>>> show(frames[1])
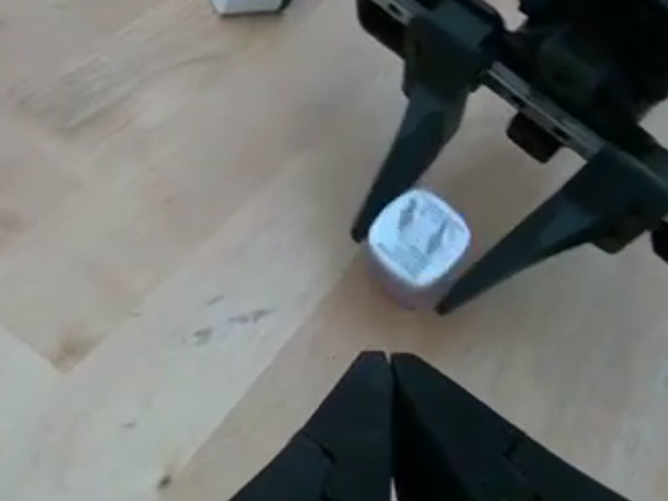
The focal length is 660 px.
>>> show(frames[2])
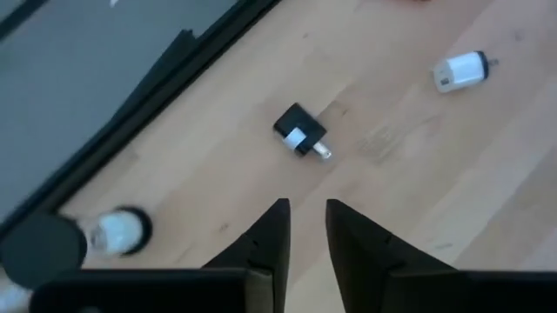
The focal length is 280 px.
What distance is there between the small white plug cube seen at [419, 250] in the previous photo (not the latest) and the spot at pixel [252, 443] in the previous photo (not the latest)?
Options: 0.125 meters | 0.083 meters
0.083 meters
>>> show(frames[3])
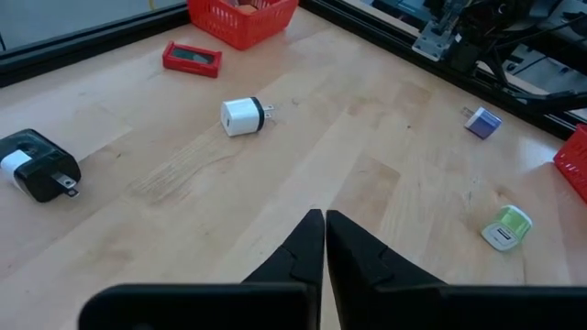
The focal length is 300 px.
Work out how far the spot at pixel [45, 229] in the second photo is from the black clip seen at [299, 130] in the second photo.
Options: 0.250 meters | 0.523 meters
0.250 meters
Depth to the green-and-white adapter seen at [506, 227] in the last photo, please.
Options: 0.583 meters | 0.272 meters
0.272 meters
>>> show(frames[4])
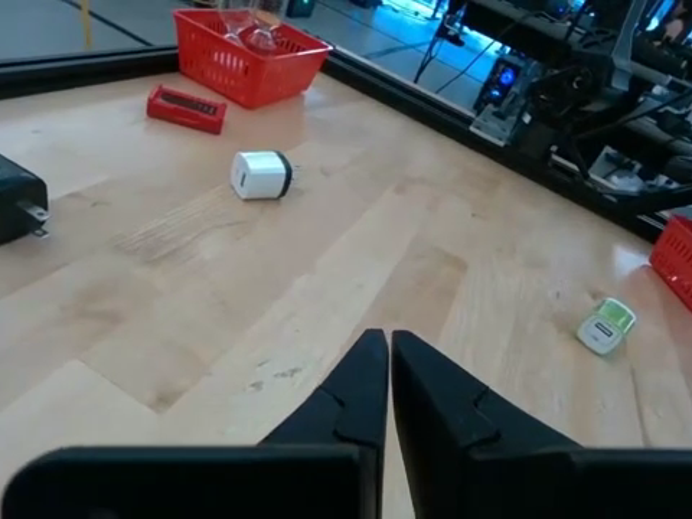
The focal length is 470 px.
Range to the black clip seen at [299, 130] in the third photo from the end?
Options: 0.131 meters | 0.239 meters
0.239 meters
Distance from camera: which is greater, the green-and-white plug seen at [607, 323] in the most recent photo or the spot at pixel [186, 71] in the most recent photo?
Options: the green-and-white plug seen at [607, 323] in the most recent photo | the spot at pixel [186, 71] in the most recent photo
the spot at pixel [186, 71] in the most recent photo
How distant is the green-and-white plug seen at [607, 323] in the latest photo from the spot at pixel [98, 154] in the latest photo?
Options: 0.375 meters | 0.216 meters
0.375 meters
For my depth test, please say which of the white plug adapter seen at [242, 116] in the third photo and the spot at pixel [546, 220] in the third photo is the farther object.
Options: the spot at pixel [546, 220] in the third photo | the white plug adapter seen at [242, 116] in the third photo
the spot at pixel [546, 220] in the third photo
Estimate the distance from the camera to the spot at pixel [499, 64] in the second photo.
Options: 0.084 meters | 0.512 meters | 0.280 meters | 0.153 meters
0.280 meters
